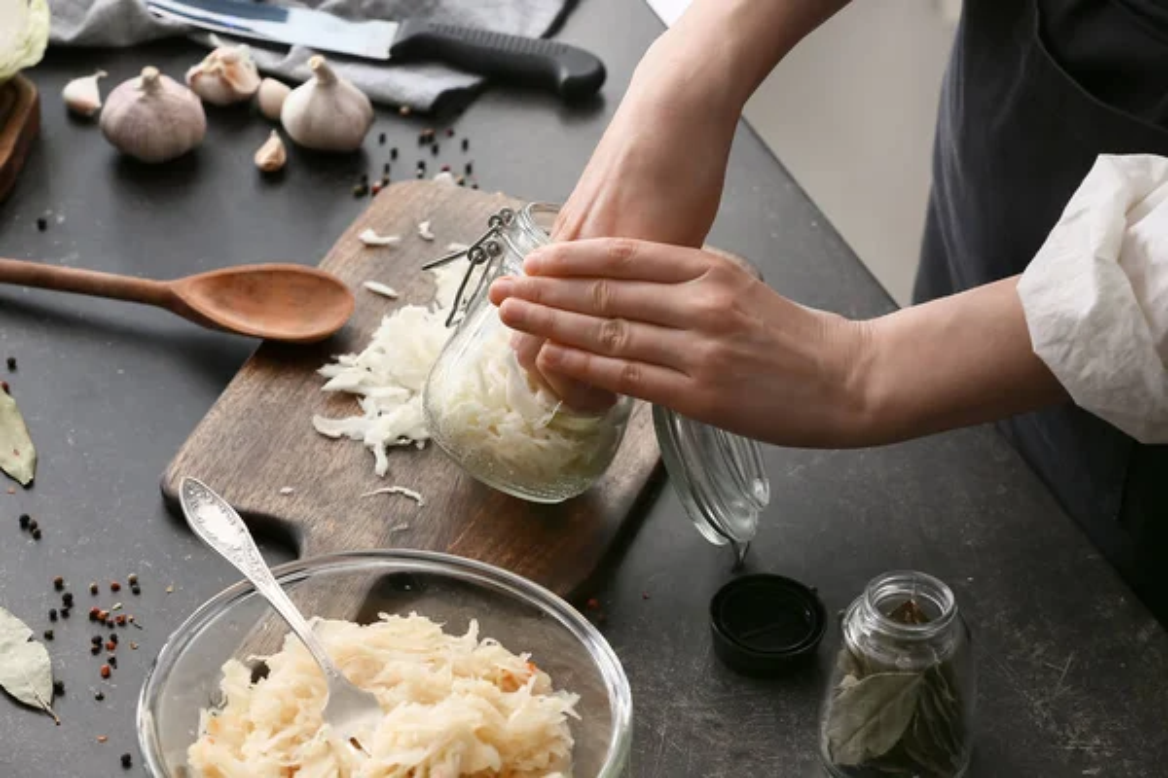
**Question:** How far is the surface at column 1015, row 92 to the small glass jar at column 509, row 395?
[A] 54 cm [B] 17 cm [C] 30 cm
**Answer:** C

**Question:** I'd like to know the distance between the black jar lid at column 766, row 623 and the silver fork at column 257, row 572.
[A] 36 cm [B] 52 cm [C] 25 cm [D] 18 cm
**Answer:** C

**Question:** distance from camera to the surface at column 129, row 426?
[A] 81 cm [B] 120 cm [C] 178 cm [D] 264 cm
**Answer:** B

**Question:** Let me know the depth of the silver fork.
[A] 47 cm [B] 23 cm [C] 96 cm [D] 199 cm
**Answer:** C

